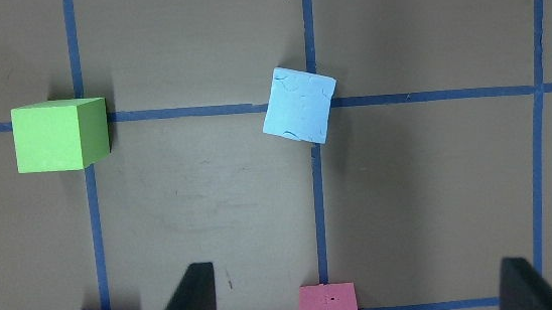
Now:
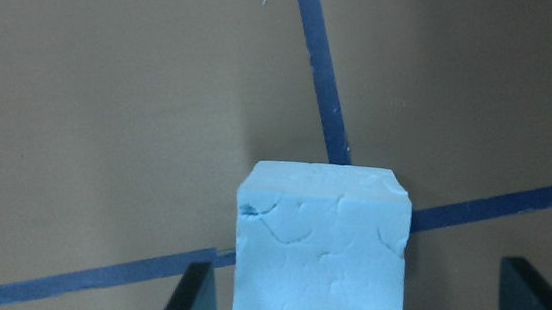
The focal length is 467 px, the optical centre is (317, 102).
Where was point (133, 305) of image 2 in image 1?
[211, 125]
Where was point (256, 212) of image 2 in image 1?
[279, 78]
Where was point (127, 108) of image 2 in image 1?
[220, 36]
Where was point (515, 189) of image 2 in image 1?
[385, 93]
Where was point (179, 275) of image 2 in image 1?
[234, 114]
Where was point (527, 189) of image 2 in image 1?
[390, 94]
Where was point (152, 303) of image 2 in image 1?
[220, 125]
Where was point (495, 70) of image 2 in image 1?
[383, 40]
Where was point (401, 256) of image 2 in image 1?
[329, 99]
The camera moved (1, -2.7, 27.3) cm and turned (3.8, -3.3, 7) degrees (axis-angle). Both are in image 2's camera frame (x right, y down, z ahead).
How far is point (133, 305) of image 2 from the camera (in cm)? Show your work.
In image 1: (211, 125)
Lens distortion: small
Without the rotation = (211, 125) rotated by (-3.8, 3.3, -7) degrees = (244, 167)
Parallax in y = 167 − 305 = -138 px
Pixels from centre = 167 − 102 = 65 px
Depth = (focal length × move down − pixels from centre × move ahead) / parallax = (467 × (-2.7) − 65 × 27.3) / (-138) = (-1260.9 − 1774.5) / (-138) = -3035.4 / (-138) = 22.0 cm
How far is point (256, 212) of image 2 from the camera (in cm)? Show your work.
In image 1: (279, 78)
Lens distortion: small
Without the rotation = (279, 78) rotated by (-3.8, 3.3, -7) degrees = (305, 112)
Parallax in y = 112 − 212 = -100 px
Pixels from centre = 112 − 102 = 10 px
Depth = (focal length × move down − pixels from centre × move ahead) / parallax = (467 × (-2.7) − 10 × 27.3) / (-100) = (-1260.9 − 273) / (-100) = -1533.9 / (-100) = 15.3 cm
